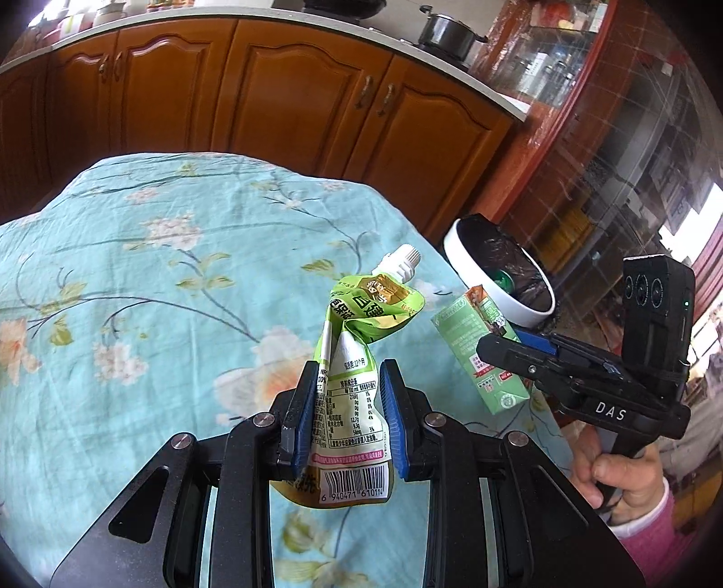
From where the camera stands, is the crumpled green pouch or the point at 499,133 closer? crumpled green pouch
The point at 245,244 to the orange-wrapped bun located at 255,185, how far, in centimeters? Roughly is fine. Not in frame.
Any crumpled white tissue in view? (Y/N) N.
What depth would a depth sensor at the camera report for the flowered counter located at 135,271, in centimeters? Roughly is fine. 19
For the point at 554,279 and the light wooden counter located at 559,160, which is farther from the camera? No light wooden counter visible.
